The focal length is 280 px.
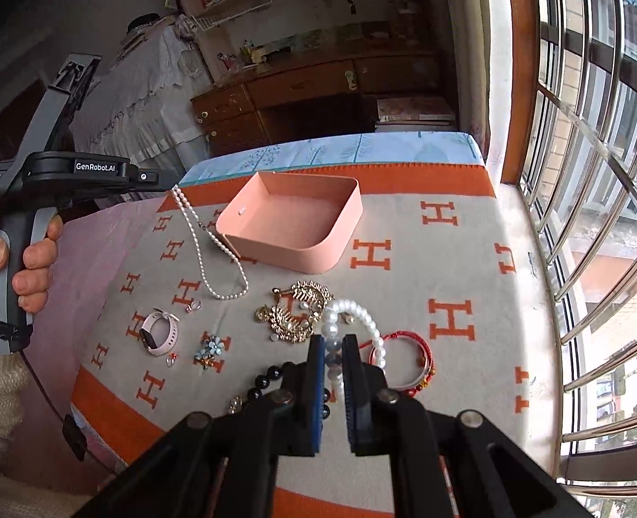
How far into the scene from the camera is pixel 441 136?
17.30 inches

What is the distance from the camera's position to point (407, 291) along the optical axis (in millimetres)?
273

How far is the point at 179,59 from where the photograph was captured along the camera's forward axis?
1044mm

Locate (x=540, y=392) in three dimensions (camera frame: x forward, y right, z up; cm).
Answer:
(39.5, 48.0, -28.5)

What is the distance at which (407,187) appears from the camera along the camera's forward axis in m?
0.369

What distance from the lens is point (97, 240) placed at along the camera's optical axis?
892mm

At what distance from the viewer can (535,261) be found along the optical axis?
1.919 ft

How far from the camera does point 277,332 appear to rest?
0.281 m

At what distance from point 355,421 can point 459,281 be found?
0.239m

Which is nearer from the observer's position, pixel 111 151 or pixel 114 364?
pixel 114 364

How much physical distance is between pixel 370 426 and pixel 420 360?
18.4 cm

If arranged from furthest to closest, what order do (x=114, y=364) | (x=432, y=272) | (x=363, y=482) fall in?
(x=114, y=364) → (x=432, y=272) → (x=363, y=482)

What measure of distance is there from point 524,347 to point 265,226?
36.2cm

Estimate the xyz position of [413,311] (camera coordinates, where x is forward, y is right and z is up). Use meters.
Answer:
(0.257, 0.094, -0.052)

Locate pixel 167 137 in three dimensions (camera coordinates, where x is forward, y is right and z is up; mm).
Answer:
(1217, -819, 661)

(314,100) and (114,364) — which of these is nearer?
(114,364)

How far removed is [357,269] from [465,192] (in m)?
0.193

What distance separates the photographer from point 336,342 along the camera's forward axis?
117 millimetres

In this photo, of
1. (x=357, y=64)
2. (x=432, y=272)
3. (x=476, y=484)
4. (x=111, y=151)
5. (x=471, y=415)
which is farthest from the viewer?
(x=111, y=151)

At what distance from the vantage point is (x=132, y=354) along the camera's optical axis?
32.2 centimetres

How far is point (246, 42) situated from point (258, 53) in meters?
0.172

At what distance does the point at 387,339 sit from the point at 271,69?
1.208 m

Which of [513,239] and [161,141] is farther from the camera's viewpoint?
[161,141]
